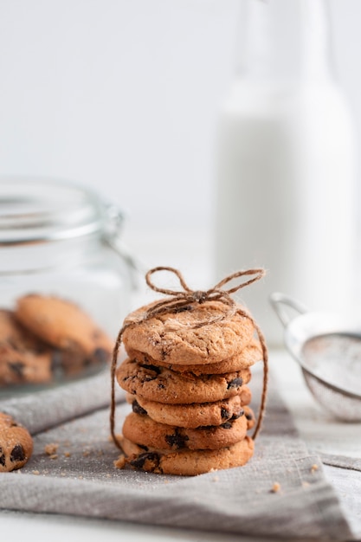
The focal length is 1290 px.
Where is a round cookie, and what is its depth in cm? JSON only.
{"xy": [186, 459], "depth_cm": 59.9}
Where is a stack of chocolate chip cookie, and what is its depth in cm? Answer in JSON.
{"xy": [187, 389], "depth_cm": 58.6}
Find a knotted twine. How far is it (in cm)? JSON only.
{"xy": [184, 301], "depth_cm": 61.8}
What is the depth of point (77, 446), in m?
0.649
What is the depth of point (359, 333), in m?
0.748
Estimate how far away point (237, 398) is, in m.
0.605
